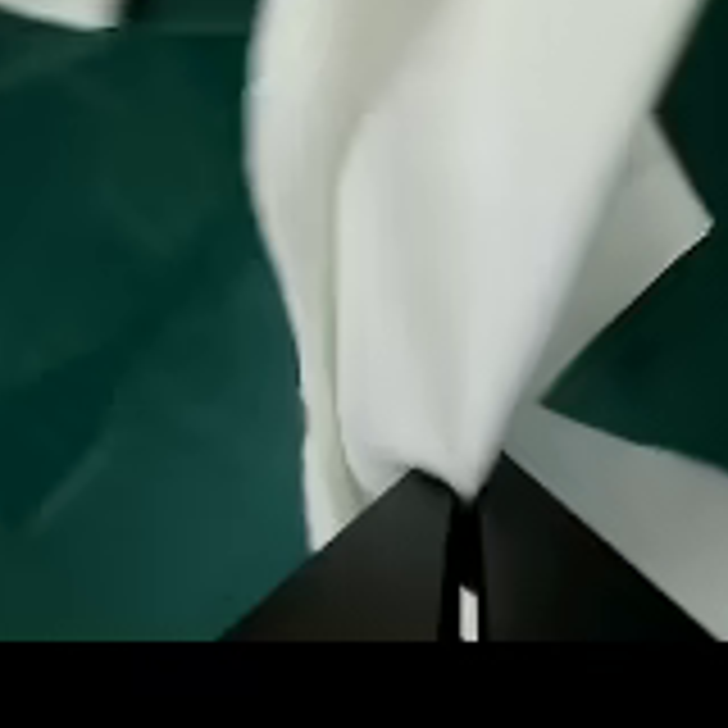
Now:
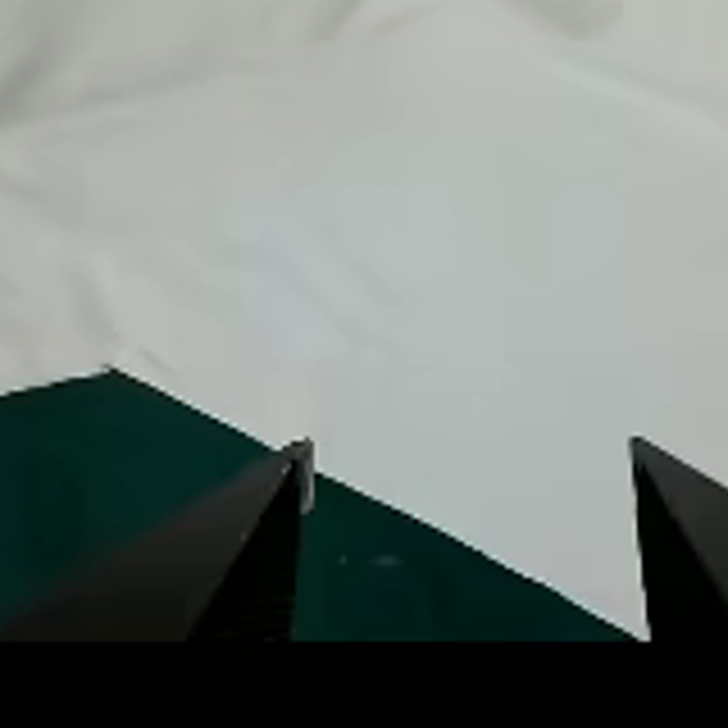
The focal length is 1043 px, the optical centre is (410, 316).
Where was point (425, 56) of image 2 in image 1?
out of view
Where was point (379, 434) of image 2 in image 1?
out of view
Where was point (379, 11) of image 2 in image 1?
out of view
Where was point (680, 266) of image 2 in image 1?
out of view
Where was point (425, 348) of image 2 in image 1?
out of view
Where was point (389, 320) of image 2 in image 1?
out of view
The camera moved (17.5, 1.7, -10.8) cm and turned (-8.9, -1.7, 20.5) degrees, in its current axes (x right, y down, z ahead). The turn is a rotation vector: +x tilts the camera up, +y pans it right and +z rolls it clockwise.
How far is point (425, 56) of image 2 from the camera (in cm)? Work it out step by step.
In image 1: out of view, so can't triangulate
Depth: about 34.7 cm
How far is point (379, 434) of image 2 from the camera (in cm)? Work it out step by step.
In image 1: out of view, so can't triangulate
Depth: about 41.2 cm
